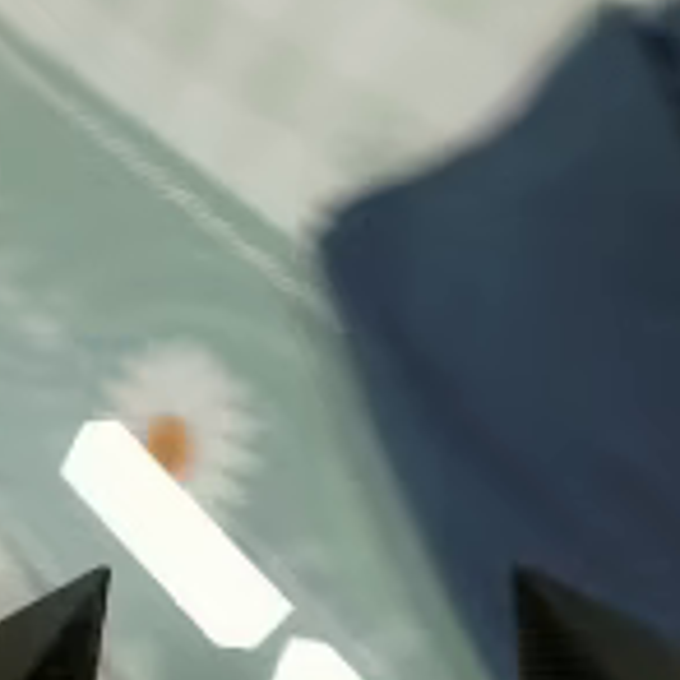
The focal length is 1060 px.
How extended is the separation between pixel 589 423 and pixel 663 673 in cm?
26.8

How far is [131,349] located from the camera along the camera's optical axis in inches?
22.96

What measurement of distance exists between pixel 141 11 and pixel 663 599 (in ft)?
1.341

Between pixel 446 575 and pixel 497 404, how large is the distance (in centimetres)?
7.8

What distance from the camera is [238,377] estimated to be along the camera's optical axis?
1.740ft

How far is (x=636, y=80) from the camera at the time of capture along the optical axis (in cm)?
39.9

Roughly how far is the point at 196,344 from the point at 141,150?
0.117 m

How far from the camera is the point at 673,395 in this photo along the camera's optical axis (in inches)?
15.27

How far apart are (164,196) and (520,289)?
0.227 m

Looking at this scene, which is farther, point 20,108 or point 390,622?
point 20,108

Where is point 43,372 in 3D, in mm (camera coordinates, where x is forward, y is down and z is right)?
(636, 20, -179)

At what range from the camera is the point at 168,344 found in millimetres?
565

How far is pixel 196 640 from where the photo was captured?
21.47 inches

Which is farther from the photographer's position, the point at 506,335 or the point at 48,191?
the point at 48,191

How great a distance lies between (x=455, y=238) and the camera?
44.8 centimetres

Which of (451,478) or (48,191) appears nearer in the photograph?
(451,478)

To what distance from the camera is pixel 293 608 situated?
1.652ft

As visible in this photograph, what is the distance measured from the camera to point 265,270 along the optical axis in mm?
520

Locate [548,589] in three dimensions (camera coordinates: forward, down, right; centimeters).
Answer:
(18.2, 4.3, 3.6)

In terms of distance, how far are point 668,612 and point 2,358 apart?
1.452ft

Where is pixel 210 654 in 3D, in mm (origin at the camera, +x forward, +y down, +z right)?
(539, 163, -67)
